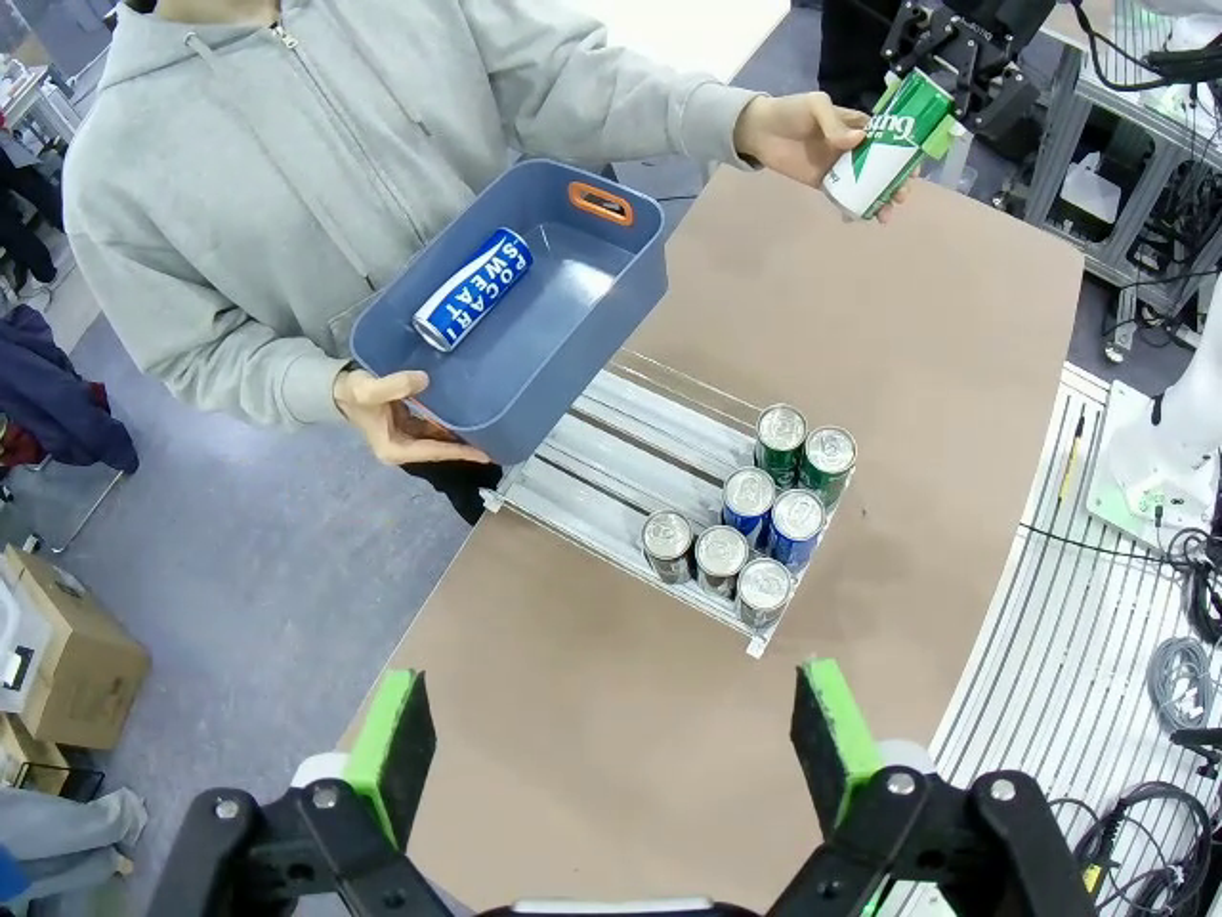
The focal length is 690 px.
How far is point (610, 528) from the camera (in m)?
0.81
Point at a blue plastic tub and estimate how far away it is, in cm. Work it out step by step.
Pixel: (579, 211)
Edges: (424, 411), (614, 182)
Span in pixels = √((614 − 424)² + (411 − 182)²) = 298 px
Actual span ≈ 29.0 cm
Depth = focal length × actual span ÷ span in pixels = 690 × 29.0 ÷ 298 = 67.1 cm
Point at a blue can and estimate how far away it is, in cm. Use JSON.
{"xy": [503, 258], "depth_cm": 65.6}
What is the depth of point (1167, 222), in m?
1.53
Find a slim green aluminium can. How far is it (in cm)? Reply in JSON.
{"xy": [913, 109], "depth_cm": 43.6}
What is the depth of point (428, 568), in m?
1.79
